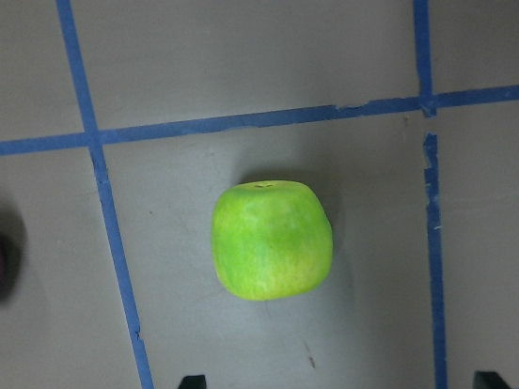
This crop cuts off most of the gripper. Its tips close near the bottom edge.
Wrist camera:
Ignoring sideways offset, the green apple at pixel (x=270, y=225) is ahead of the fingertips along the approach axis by 9.8 centimetres.
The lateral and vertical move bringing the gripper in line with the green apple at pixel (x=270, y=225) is 3.2 centimetres to the left and 4.7 centimetres up.
